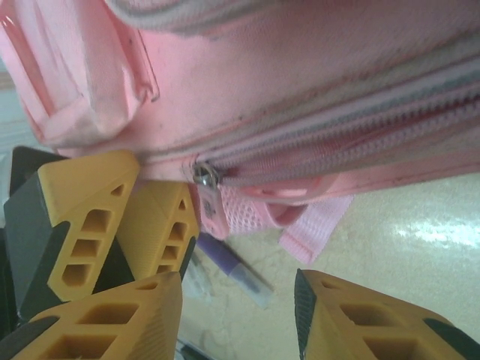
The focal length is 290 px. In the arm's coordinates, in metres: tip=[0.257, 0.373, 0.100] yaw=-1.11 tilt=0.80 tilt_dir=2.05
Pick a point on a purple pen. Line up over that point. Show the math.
Purple pen: at (236, 271)
Spot straight below the gripper: (363, 197)
Gap right in the picture ~ -0.084 m
Gap up in the picture ~ -0.100 m
Picture right, in the arm's axes = (cos(yaw), sin(yaw)) = (cos(-1.11), sin(-1.11)) = (0.445, -0.896)
Picture up, in the arm's axes = (-sin(yaw), cos(yaw)) = (0.896, 0.445)
Move = gap right * picture right + gap up * picture up = -0.084 * (0.445, -0.896) + (-0.100) * (0.896, 0.445) = (-0.127, 0.031) m
Goal = tip + move = (0.257, 0.373) + (-0.127, 0.031) = (0.130, 0.404) m
Distance to move = sqrt((-0.127)**2 + 0.031**2) = 0.131 m
Lined up before moving (within 0.02 m)? 0.131 >= 0.02, so no
